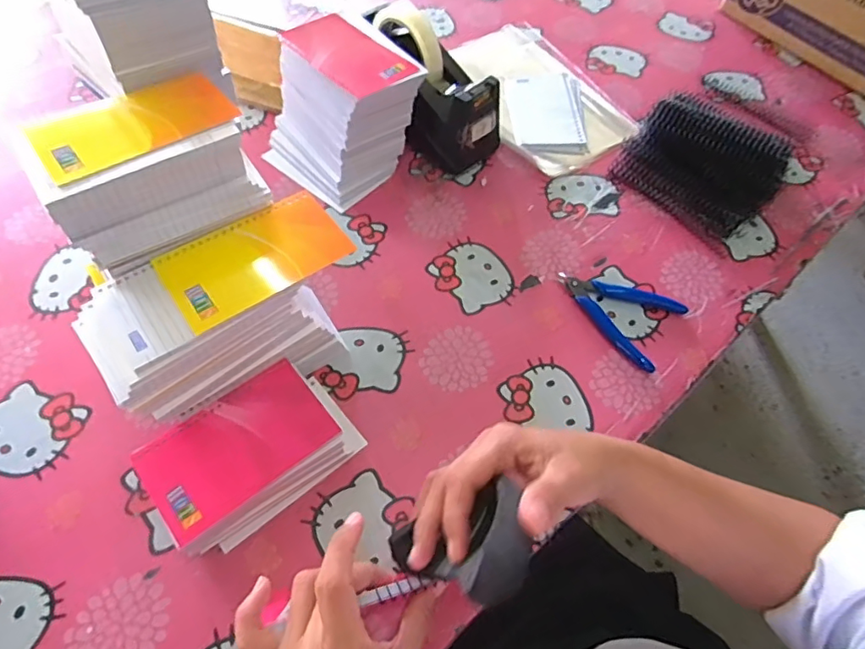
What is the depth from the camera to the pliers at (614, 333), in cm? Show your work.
Opposite edges: (559, 275), (653, 372)
Real span across the view ≈ 13.0 cm
Span in the image = √((653 − 559)² + (372 − 275)²) = 135 px
Focal length ≈ 530 px
Distance = focal length × real span ÷ span in the image = 530 × 13.0 ÷ 135 = 51.0 cm
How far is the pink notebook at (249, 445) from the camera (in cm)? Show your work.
Opposite edges: (157, 509), (324, 406)
Real span across the view ≈ 14.6 cm
Span in the image = √((324 − 157)² + (509 − 406)²) = 196 px
Distance = focal length × real span ÷ span in the image = 530 × 14.6 ÷ 196 = 39.5 cm
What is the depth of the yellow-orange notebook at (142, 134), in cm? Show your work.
Opposite edges: (39, 162), (222, 91)
Real span across the view ≈ 14.0 cm
Span in the image = √((222 − 39)² + (162 − 91)²) = 196 px
Distance = focal length × real span ÷ span in the image = 530 × 14.0 ÷ 196 = 37.9 cm
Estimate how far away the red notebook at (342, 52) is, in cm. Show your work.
Opposite edges: (282, 33), (420, 70)
Real span across the view ≈ 14.5 cm
Span in the image = √((420 − 282)² + (70 − 33)²) = 143 px
Distance = focal length × real span ÷ span in the image = 530 × 14.5 ÷ 143 = 53.7 cm
